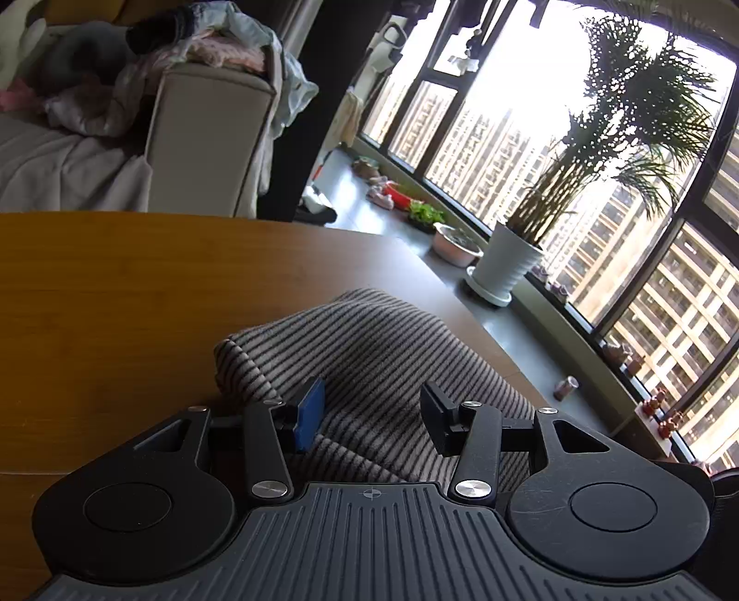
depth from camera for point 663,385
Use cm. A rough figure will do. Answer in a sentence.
In camera coordinates, point 663,385 has a depth of 136 cm.
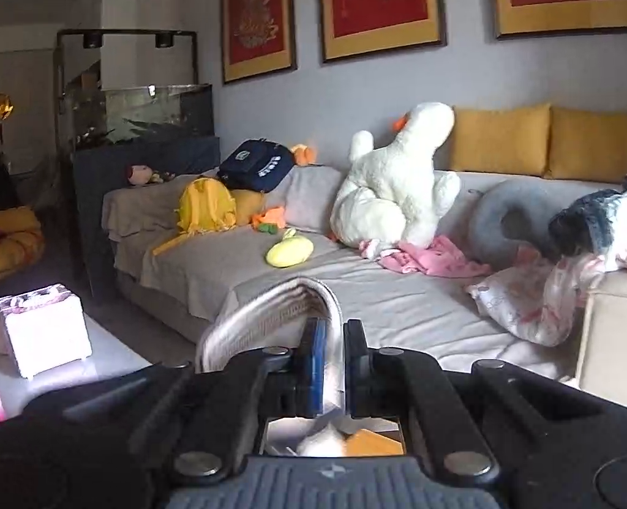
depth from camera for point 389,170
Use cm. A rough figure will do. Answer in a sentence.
In camera coordinates, point 389,170 has a depth of 153 cm.
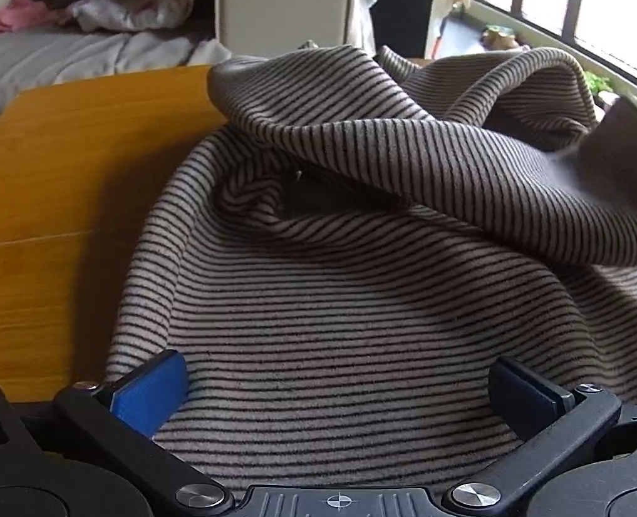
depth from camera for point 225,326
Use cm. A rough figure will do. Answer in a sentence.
In camera coordinates, point 225,326 has a depth of 16 cm.
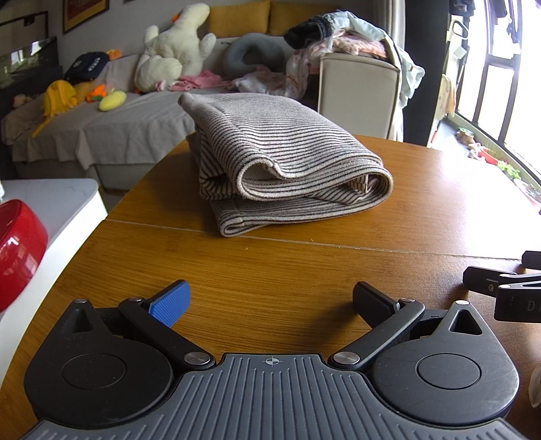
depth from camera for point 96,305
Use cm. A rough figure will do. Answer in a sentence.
In camera coordinates, point 96,305 has a depth of 14 cm.
